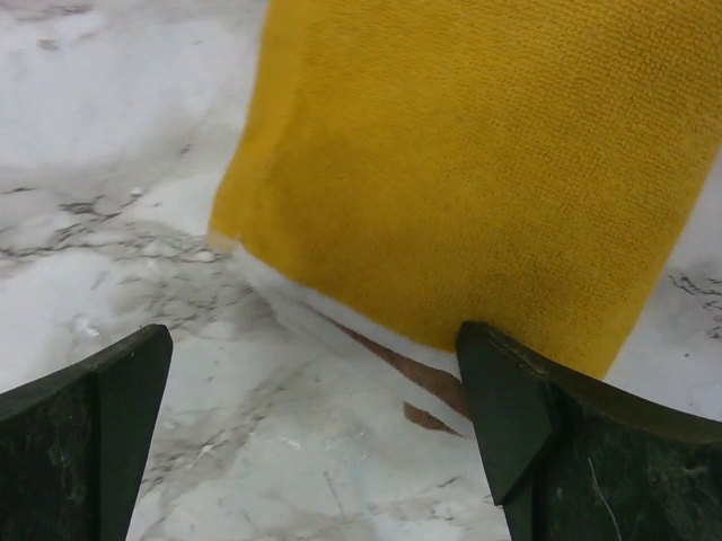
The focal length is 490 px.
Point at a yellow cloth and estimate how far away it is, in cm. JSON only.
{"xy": [482, 141], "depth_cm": 14.2}
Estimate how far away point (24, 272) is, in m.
0.196
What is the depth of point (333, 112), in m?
0.153
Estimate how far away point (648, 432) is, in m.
0.065
